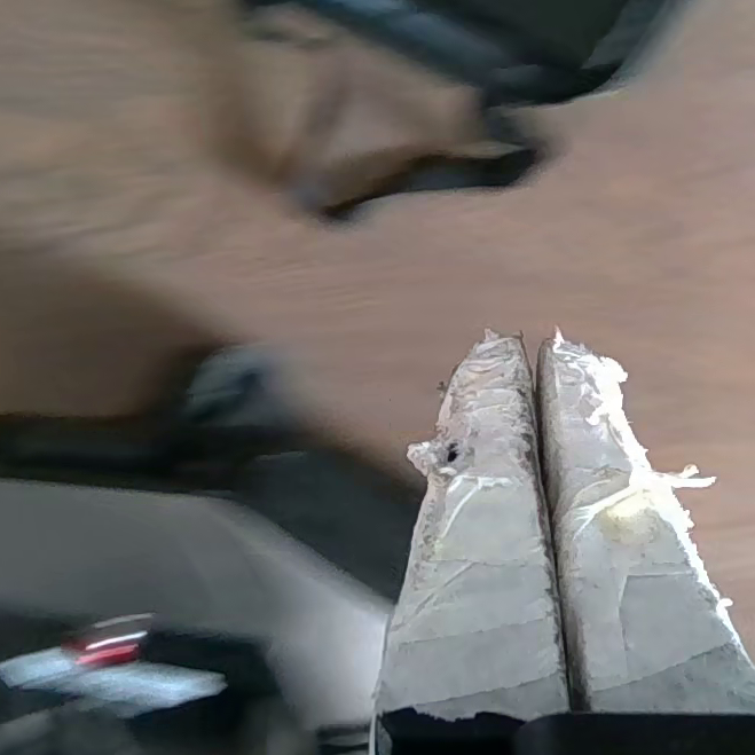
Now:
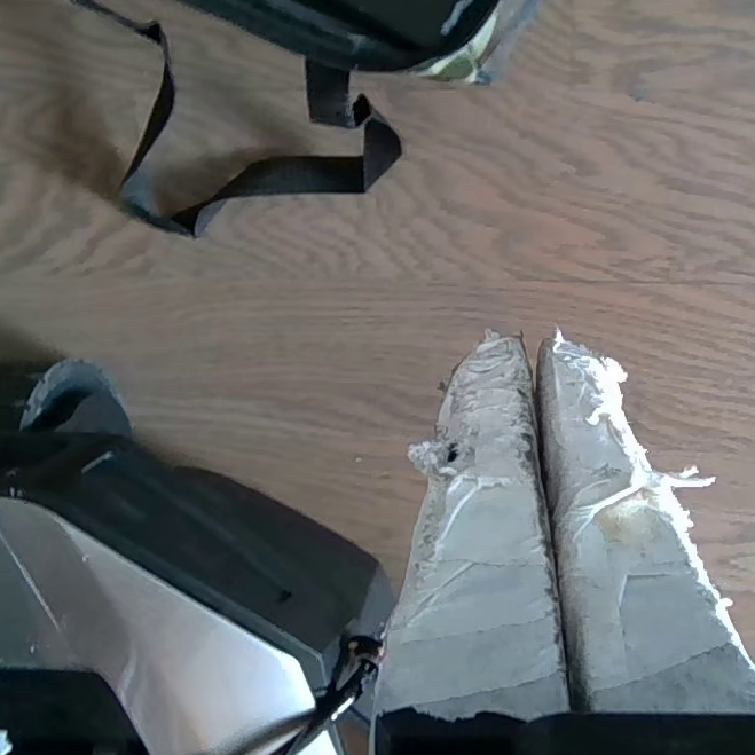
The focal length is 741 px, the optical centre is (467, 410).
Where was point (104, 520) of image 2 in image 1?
[278, 521]
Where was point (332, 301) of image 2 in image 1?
[474, 293]
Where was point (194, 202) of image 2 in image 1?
[347, 197]
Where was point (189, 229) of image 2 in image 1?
[343, 224]
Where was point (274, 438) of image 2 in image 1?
[415, 417]
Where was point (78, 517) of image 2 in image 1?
[257, 518]
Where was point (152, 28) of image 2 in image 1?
[313, 33]
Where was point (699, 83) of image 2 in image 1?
out of view
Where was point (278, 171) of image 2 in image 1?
[427, 169]
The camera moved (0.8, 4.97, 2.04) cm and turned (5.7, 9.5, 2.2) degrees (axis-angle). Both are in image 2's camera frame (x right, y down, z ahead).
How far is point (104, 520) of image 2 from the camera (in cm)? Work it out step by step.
Match in image 1: (278, 521)
Lens distortion: small
With the camera's turn undone = (278, 521) rotated by (-5.7, -9.5, -2.2) degrees = (141, 617)
Parallax in y = 617 - 520 = 97 px
Pixels from centre = 617 - 410 = 207 px
Depth = (focal length * move down - pixels from centre * move ahead) / parallax = (741 * 4.97 - 207 * 2.04) / 97 = (3682.77 - 422.28) / 97 = 3260.49 / 97 = 33.6 cm
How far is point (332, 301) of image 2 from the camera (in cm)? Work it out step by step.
Match in image 1: (474, 293)
Lens distortion: small
With the camera's turn undone = (474, 293) rotated by (-5.7, -9.5, -2.2) degrees = (348, 369)
Parallax in y = 369 - 301 = 68 px
Pixels from centre = 369 - 410 = -41 px
Depth = (focal length * move down - pixels from centre * move ahead) / parallax = (741 * 4.97 - (-41) * 2.04) / 68 = (3682.77 - (-83.64)) / 68 = 3766.41 / 68 = 55.4 cm
